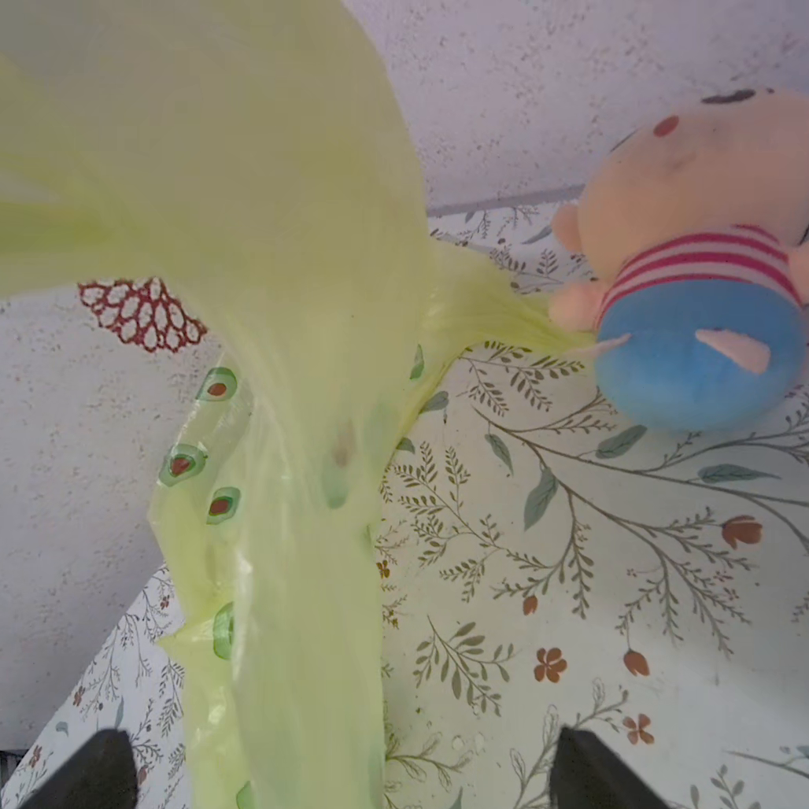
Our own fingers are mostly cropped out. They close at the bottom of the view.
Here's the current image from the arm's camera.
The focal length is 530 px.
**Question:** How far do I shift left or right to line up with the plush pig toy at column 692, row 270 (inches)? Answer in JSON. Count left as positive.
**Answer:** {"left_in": -6.2}

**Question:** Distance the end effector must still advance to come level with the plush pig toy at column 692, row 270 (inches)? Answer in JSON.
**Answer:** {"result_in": 7.6}

